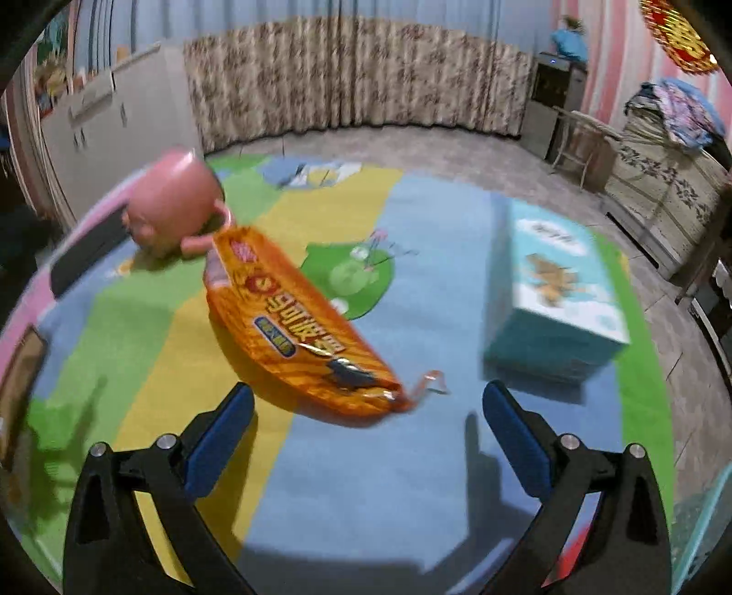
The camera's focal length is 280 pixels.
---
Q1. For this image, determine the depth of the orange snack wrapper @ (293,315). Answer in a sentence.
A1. In this image, the depth of the orange snack wrapper @ (293,315) is roughly 13.7 centimetres.

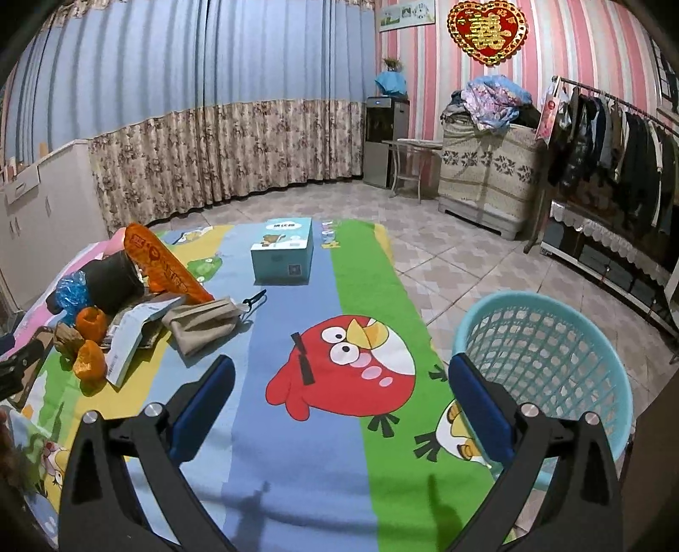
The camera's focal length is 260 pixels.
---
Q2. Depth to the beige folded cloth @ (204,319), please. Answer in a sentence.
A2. The distance from the camera to the beige folded cloth @ (204,319) is 23.0 centimetres.

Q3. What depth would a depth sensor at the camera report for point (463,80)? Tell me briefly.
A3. The z-distance from the camera to point (463,80) is 171.8 centimetres.

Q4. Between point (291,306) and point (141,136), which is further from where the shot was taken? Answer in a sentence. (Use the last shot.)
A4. Of the pair point (141,136) and point (291,306), the one farther out is point (141,136).

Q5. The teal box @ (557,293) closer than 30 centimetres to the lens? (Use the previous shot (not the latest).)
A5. yes

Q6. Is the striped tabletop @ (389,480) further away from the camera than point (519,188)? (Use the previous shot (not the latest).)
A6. no

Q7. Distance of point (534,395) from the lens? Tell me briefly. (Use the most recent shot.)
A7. Along the camera's viewing axis, point (534,395) is 29.6 centimetres out.

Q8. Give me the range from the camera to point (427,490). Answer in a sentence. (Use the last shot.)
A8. From the look of it, point (427,490) is 12.2 centimetres from the camera.

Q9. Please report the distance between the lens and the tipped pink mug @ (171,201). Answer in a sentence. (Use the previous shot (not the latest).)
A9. From the look of it, the tipped pink mug @ (171,201) is 16.2 centimetres from the camera.

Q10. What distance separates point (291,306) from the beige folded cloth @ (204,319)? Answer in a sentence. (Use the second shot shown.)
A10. As the crow flies, point (291,306) to the beige folded cloth @ (204,319) is 9.8 centimetres.

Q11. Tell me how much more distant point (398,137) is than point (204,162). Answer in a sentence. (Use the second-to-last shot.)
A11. How much farther point (398,137) is than point (204,162) from the camera: 165.0 centimetres.

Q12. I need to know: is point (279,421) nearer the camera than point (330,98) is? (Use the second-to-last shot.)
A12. yes

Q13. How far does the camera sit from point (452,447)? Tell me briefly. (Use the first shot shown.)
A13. Point (452,447) has a depth from the camera of 11.1 centimetres.

